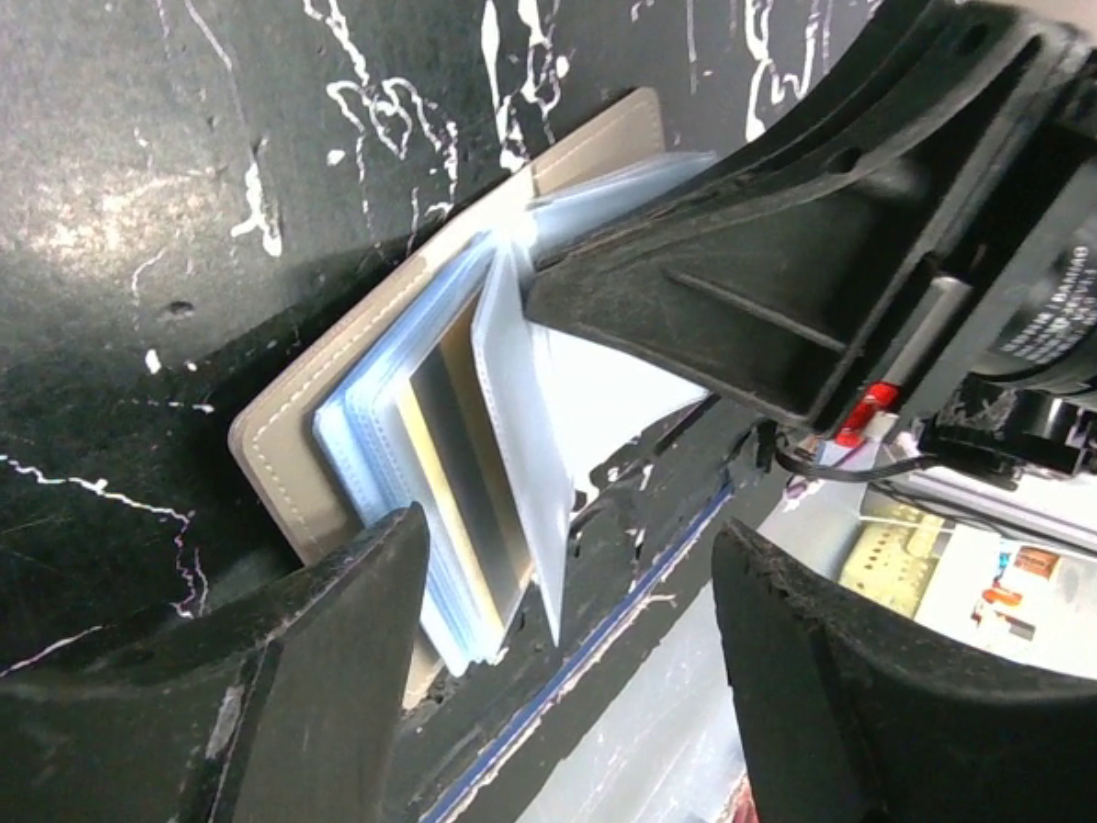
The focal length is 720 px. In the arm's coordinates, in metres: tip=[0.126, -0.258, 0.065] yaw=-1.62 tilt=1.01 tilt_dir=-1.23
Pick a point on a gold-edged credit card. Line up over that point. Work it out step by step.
Gold-edged credit card: at (447, 485)
Spot straight below the gripper: (458, 483)
Offset right in the image ~ -0.004 m
Offset up in the image ~ 0.002 m
Image right, in the arm's axes = (cos(yaw), sin(yaw)) = (cos(-1.62), sin(-1.62)) = (-0.049, -0.999)
Image up, in the arm's axes = (-sin(yaw), cos(yaw)) = (0.999, -0.049)
Move = offset right * image right + offset up * image up = -0.004 * (-0.049, -0.999) + 0.002 * (0.999, -0.049) = (0.002, 0.004) m
Target = tip + move = (0.126, -0.258) + (0.002, 0.004) = (0.128, -0.254) m
Distance to move = sqrt(0.002**2 + 0.004**2) = 0.004 m
Lined up already (within 0.02 m)? 0.004 < 0.02, so yes
